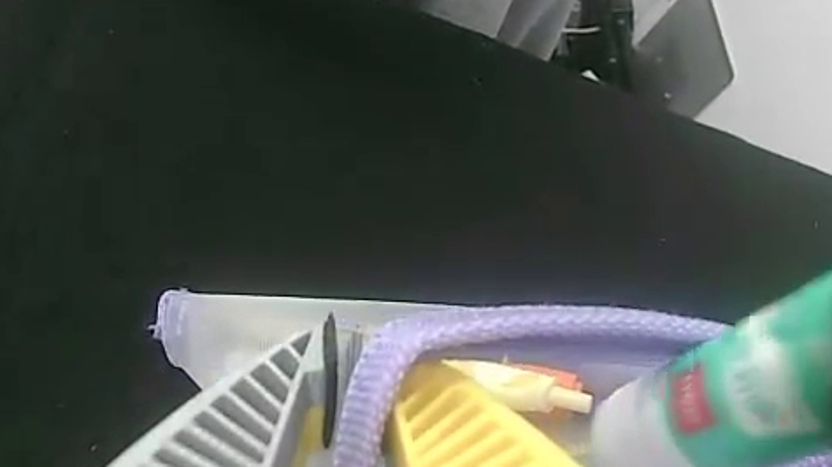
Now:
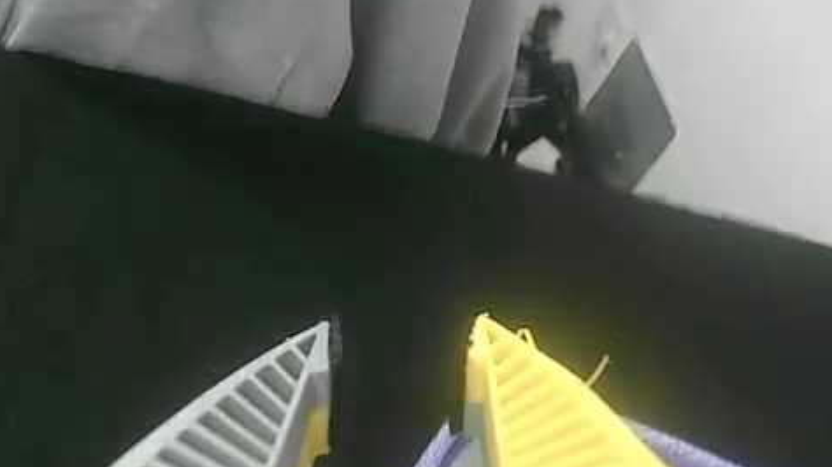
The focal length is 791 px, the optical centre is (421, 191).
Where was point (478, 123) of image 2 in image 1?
[535, 37]
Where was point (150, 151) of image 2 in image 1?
[201, 9]
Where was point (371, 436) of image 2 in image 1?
hidden
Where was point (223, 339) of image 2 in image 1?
[264, 218]
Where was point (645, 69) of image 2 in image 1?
[708, 7]
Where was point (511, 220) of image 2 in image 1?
[577, 136]
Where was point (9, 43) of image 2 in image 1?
out of view
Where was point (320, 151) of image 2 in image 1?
[381, 35]
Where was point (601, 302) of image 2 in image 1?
[662, 235]
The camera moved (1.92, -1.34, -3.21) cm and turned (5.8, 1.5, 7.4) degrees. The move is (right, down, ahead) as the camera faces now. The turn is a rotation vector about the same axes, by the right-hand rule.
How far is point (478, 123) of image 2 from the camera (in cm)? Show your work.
In image 1: (535, 37)
Lens distortion: small
With the camera's turn undone = (535, 37) rotated by (-5.8, -1.5, -7.4) degrees = (497, 107)
Disparity in x = 497 - 478 = 19 px
Pixels from centre = 497 - 421 = 76 px
Depth = (focal length × move right - pixels from centre × move ahead) / disparity = (791 × 1.92 - 76 × (-3.21)) / 19 = (1518.72 - (-243.96)) / 19 = 1762.68 / 19 = 92.8 cm
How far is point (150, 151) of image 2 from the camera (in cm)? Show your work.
In image 1: (201, 9)
Lens distortion: small
With the camera's turn undone = (201, 9) rotated by (-5.8, -1.5, -7.4) degrees = (166, 121)
Disparity in y = 121 - 151 = -30 px
Pixels from centre = 121 - 191 = -70 px
Depth = (focal length × move down - pixels from centre × move ahead) / disparity = (791 × (-1.34) - (-70) × (-3.21)) / (-30) = (-1059.94 - 224.7) / (-30) = -1284.64 / (-30) = 42.8 cm
